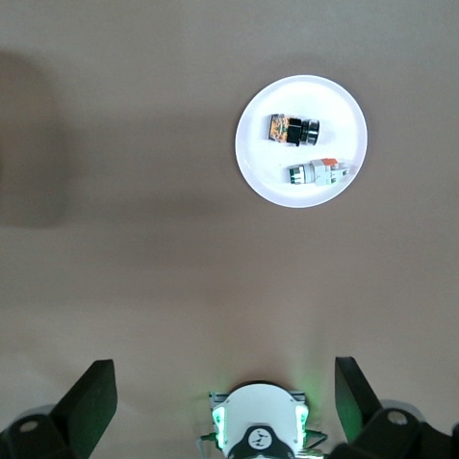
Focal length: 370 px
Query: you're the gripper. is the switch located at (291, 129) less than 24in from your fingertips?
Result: yep
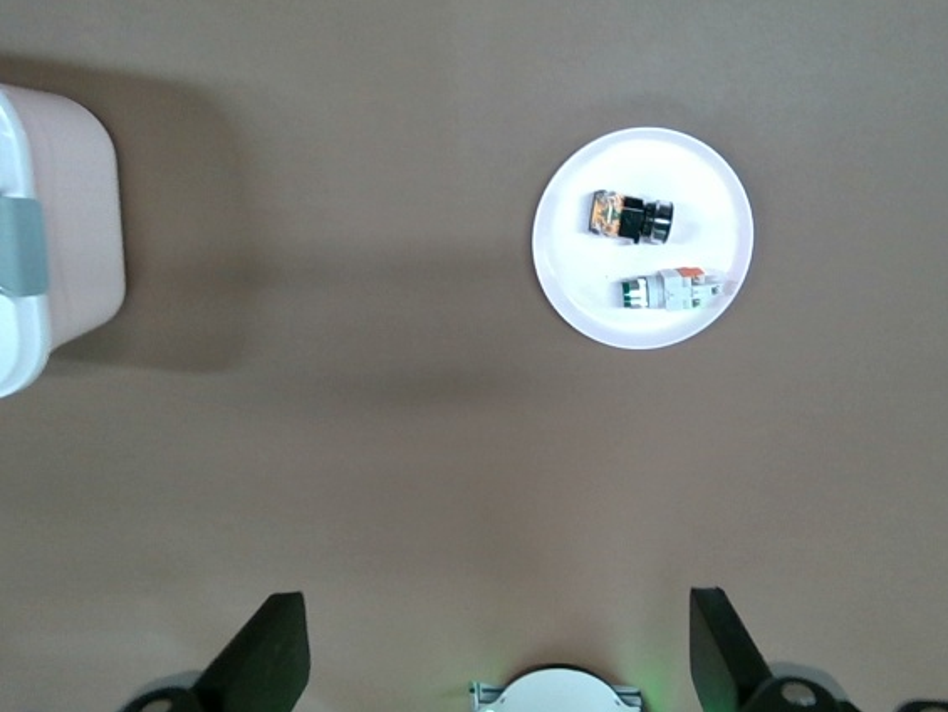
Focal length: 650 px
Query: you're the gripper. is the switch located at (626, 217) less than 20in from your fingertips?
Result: yep
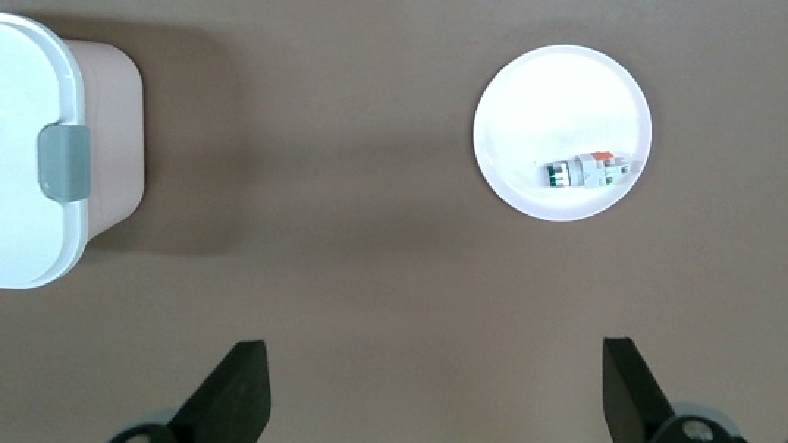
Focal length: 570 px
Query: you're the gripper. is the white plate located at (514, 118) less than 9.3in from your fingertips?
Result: nope
